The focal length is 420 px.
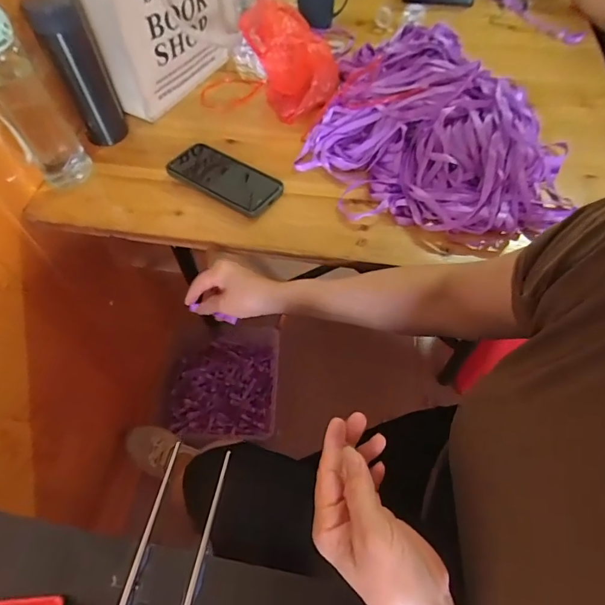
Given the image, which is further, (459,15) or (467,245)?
(459,15)

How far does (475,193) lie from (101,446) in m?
0.98

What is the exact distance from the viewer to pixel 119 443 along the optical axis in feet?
3.44

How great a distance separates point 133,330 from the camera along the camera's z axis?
100.5 centimetres

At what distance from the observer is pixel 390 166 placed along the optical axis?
578 millimetres

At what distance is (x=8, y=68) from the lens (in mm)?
494

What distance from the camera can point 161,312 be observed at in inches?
42.16

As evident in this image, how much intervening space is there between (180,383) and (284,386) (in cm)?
29.7

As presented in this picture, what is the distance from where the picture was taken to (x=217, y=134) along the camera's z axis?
26.29 inches

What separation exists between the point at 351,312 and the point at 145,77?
1.637ft

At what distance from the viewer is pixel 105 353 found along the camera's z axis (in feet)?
3.17

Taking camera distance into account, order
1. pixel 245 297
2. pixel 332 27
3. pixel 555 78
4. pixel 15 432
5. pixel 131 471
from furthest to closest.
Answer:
1. pixel 131 471
2. pixel 332 27
3. pixel 555 78
4. pixel 15 432
5. pixel 245 297

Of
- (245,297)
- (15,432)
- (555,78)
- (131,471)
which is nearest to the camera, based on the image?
(245,297)

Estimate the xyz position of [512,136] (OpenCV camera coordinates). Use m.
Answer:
(0.274, -0.218, 0.541)

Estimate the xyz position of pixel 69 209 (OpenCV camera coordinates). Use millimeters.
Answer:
(-332, -133, 595)

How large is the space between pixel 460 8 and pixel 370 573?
104.3 cm

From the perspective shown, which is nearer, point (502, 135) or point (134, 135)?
point (502, 135)

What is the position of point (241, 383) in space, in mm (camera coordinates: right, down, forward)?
(-161, 215, 1107)

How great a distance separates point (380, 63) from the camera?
63.6 centimetres

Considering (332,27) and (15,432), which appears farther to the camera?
(332,27)

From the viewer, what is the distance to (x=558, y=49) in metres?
0.79

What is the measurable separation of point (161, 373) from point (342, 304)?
2.567 ft

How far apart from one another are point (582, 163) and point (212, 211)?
0.54 meters
